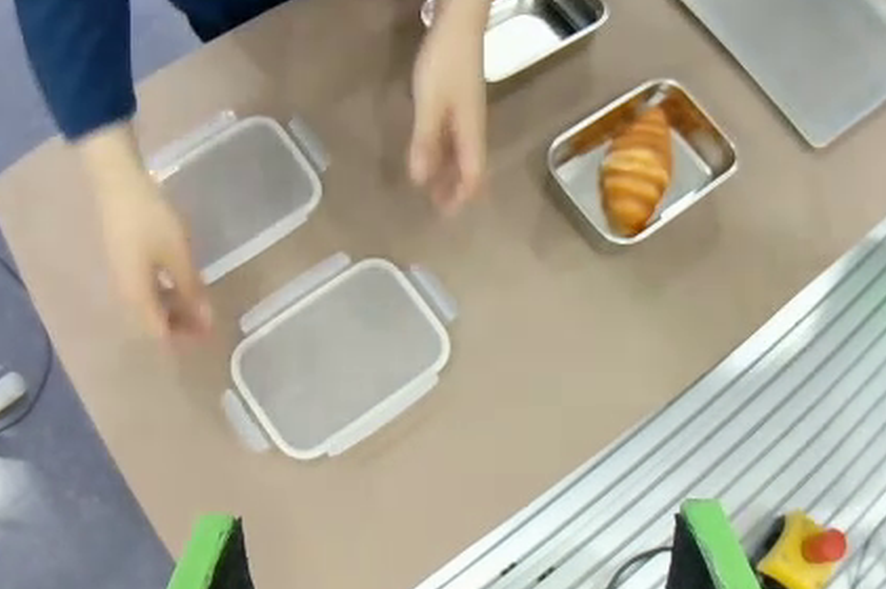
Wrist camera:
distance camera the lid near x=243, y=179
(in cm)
Looking through the camera, the lid near x=243, y=179 is about 73.7 centimeters away.
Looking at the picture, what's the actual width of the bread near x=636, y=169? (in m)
Edge to edge, the bread near x=636, y=169 spans 0.072 meters.
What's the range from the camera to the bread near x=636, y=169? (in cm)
The bread near x=636, y=169 sits 73.3 centimeters from the camera.
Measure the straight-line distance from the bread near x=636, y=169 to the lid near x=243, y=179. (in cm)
The distance separating the bread near x=636, y=169 and the lid near x=243, y=179 is roughly 39.2 centimeters.
